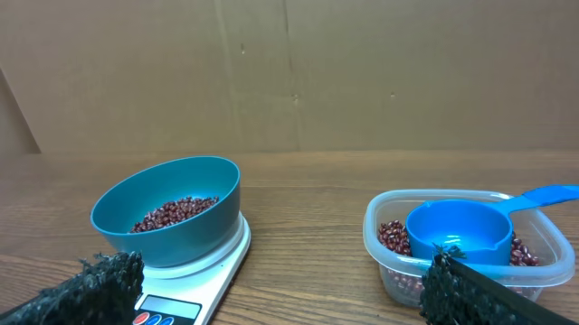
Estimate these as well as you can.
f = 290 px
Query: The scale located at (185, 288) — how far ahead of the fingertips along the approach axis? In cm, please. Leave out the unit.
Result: 15.1
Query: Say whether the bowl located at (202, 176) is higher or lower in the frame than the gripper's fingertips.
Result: higher
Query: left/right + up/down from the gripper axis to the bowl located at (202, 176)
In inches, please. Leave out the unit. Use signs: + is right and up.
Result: [-4.9, -4.8]
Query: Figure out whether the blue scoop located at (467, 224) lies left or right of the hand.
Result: right
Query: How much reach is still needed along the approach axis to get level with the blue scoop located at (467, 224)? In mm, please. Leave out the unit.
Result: 176
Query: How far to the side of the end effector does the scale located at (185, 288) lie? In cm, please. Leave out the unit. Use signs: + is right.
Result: -10.7
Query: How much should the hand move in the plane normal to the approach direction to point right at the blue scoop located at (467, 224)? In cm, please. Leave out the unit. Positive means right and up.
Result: [18.5, -11.3]
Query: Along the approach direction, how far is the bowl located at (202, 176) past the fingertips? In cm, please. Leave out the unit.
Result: 30.0
